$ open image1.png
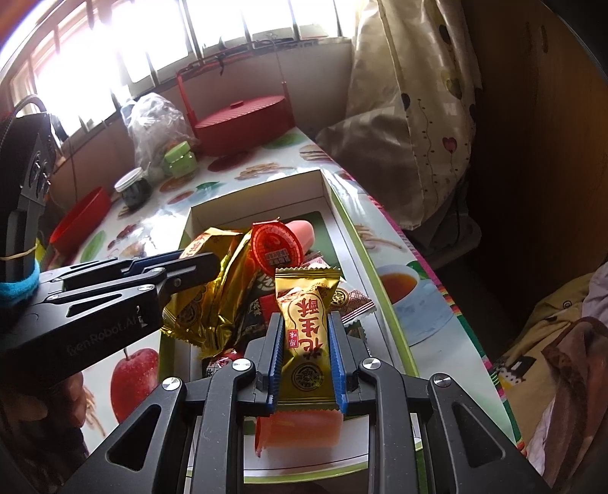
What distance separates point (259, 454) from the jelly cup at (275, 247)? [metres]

0.134

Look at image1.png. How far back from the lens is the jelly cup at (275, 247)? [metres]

0.168

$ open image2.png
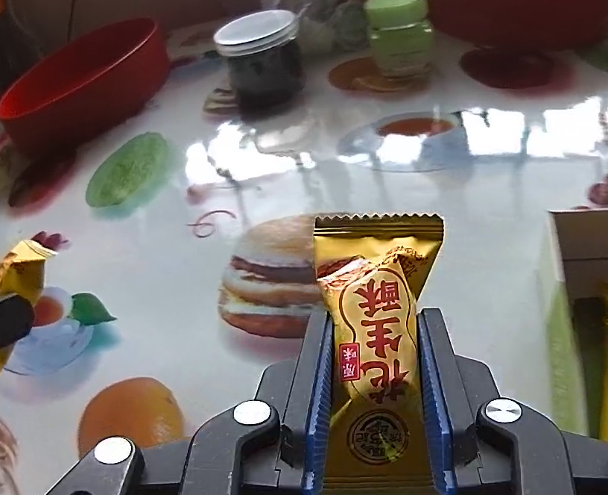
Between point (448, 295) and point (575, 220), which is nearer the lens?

point (575, 220)

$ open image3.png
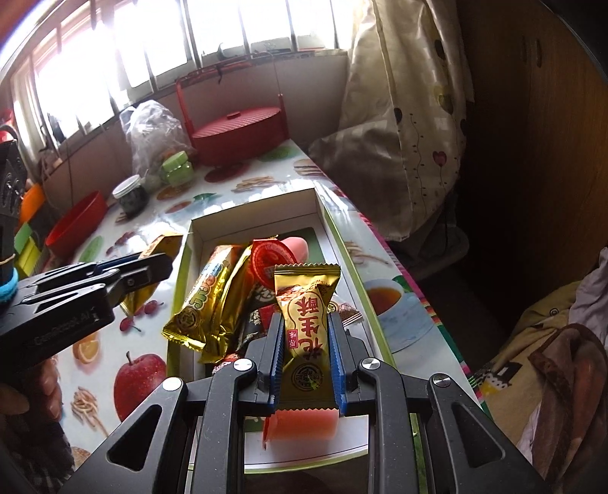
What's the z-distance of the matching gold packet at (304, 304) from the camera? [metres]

0.115

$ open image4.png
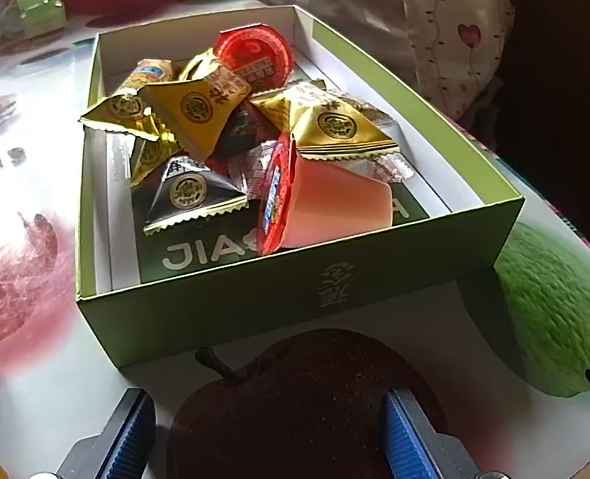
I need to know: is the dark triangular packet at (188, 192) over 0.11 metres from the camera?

Yes.

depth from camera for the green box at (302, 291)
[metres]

0.130

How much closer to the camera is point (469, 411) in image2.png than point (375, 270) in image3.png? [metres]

0.130

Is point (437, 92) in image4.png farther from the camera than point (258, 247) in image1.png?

Yes.

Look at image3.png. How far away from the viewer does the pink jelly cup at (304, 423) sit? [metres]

0.104

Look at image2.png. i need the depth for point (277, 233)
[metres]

0.266

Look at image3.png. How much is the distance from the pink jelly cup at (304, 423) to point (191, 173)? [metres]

0.449

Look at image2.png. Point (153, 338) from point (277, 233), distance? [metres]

0.093

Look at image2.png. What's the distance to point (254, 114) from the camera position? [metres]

0.362

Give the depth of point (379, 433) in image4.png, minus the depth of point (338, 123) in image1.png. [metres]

-0.479

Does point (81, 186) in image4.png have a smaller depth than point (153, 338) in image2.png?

Yes.

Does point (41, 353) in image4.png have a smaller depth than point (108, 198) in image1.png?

Yes.

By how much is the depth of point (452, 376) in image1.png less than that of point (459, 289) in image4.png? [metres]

0.042

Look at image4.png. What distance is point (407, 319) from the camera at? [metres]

0.145

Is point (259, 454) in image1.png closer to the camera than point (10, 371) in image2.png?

Yes.

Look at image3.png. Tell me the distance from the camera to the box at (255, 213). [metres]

0.256

